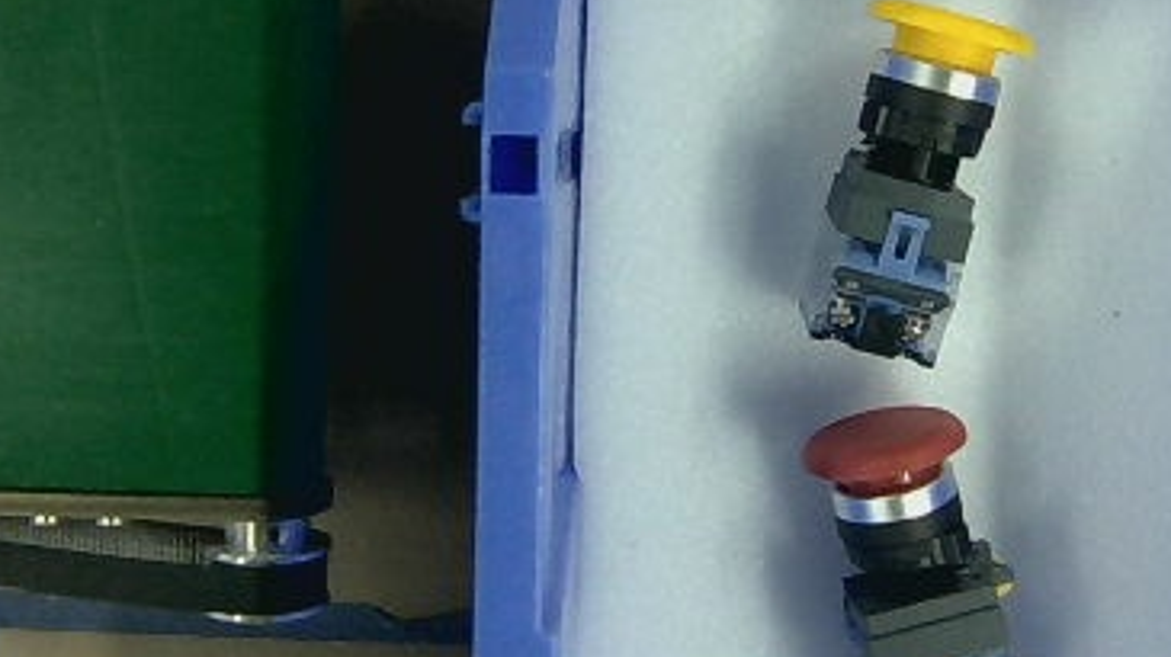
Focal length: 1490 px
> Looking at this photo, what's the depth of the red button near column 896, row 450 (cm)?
33.8 cm
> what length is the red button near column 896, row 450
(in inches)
1.5 in
